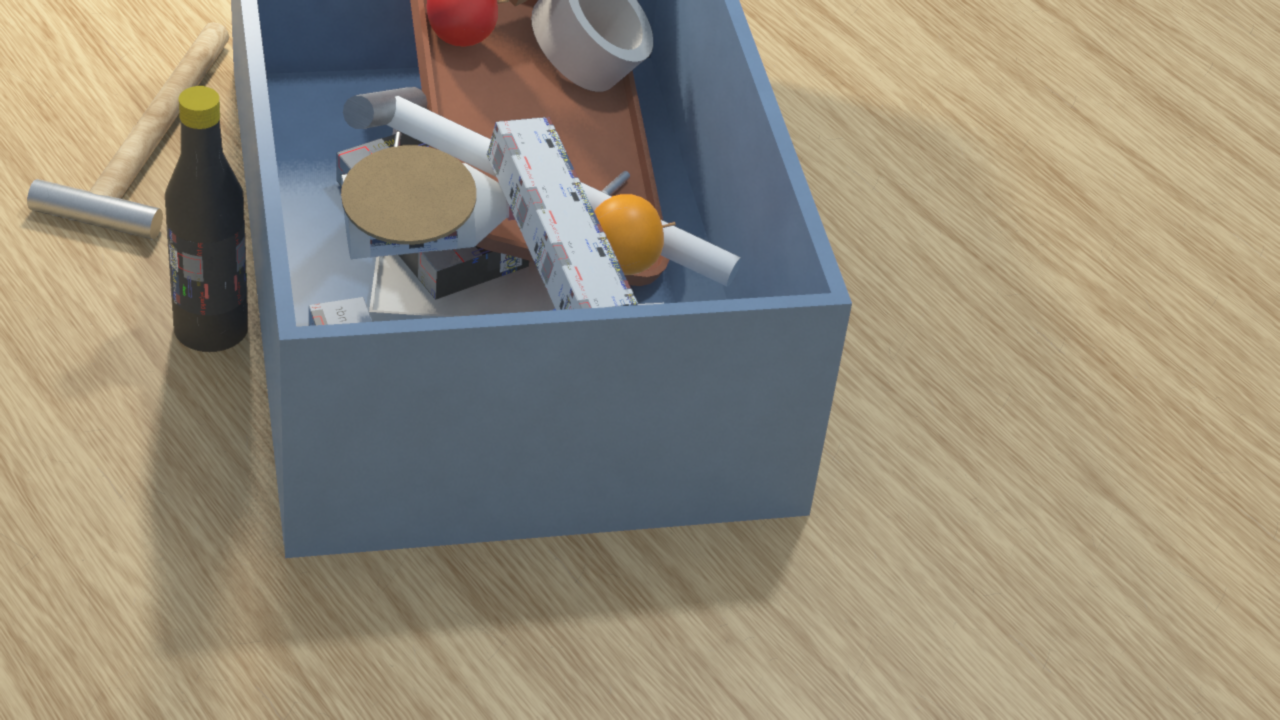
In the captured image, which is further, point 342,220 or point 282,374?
point 342,220

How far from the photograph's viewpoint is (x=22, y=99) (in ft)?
6.841

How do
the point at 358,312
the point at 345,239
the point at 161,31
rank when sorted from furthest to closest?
the point at 161,31
the point at 345,239
the point at 358,312

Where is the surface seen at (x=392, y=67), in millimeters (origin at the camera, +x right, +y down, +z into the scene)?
(-228, -270, 2160)

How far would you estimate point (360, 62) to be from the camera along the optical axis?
7.051ft

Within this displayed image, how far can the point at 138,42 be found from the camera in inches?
85.07

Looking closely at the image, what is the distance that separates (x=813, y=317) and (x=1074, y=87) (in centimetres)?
69.5

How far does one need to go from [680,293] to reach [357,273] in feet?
0.888

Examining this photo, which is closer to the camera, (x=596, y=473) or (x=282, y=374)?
(x=282, y=374)

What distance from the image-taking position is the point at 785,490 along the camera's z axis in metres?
1.773

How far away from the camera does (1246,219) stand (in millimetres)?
2113

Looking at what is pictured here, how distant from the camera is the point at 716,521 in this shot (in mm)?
1783

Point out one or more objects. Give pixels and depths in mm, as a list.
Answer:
- coaster [409,194]: 1790 mm

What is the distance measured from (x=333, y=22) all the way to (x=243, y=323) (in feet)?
1.200

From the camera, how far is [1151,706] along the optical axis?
1.691 m

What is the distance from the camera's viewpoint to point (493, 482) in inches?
67.20

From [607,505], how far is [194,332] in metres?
0.372

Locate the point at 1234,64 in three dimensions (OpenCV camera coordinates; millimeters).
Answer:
(582, -289, 2289)
